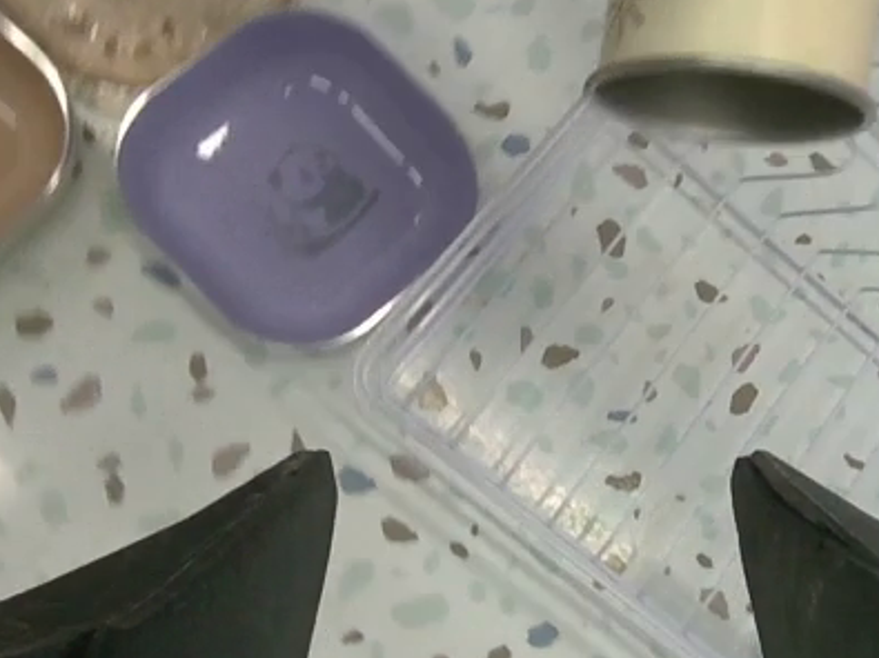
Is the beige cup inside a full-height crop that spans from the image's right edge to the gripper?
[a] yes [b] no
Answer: [a]
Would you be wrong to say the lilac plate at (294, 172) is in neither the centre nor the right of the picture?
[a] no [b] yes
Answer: [a]
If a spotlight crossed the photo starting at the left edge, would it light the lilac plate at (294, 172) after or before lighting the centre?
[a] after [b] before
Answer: [b]
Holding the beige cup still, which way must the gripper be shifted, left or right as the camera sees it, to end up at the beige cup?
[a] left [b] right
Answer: [b]
